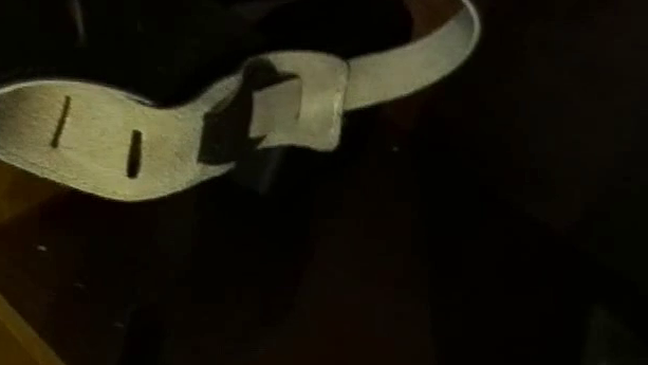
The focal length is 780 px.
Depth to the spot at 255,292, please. 409 millimetres
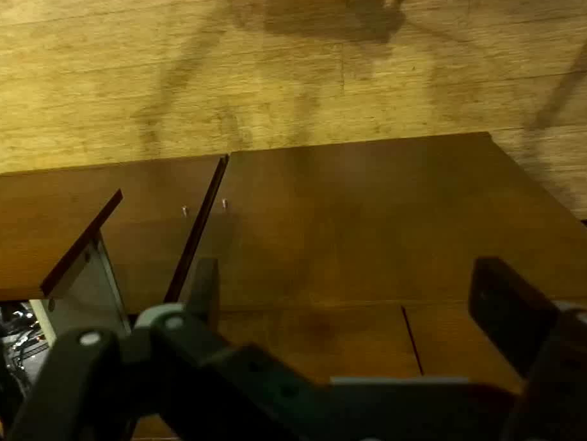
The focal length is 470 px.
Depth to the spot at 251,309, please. 715 millimetres
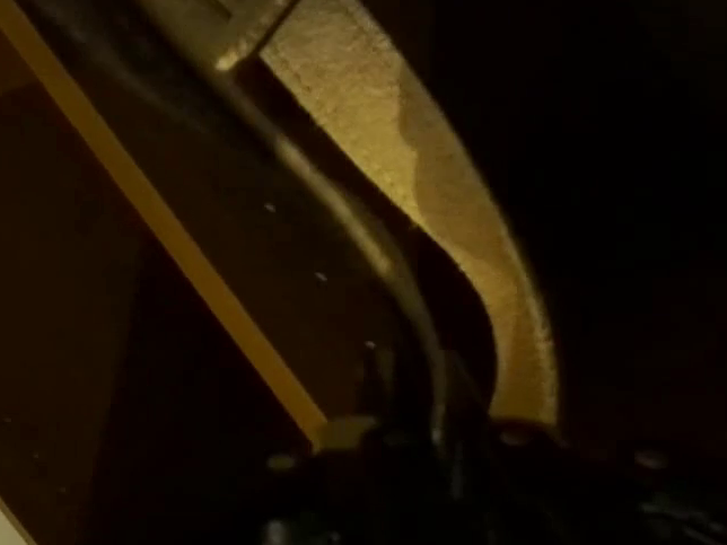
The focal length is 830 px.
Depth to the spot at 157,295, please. 635 millimetres
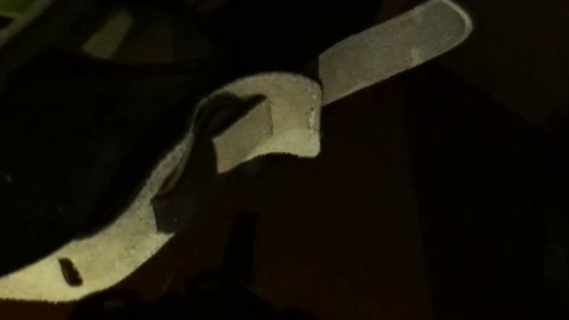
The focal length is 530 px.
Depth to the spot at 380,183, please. 355 millimetres
